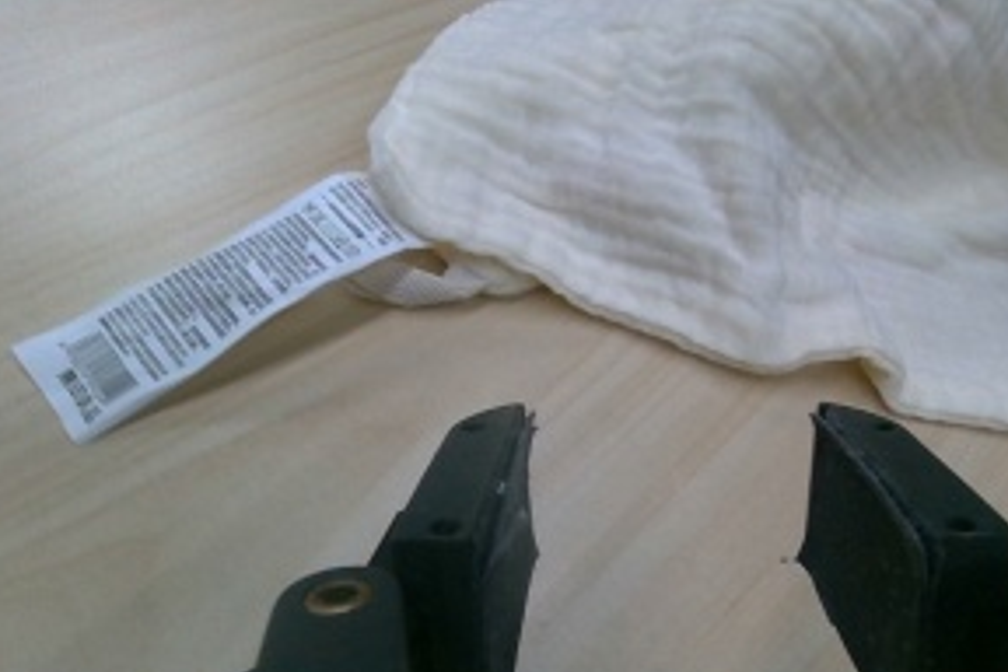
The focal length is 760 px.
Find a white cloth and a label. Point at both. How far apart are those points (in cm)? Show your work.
White cloth: pixel (764, 169), depth: about 21.0 cm
Label: pixel (117, 355), depth: about 16.3 cm
Difference in the image plane: about 16.0 cm
Depth difference = 21.0 - 16.3 = 4.7 cm
Total distance = sqrt(difference in the image plane^2 + depth difference^2) = sqrt(16.0^2 + 4.7^2) = 16.7 cm
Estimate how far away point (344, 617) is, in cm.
6.6
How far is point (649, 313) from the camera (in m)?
0.197
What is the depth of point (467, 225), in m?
0.197
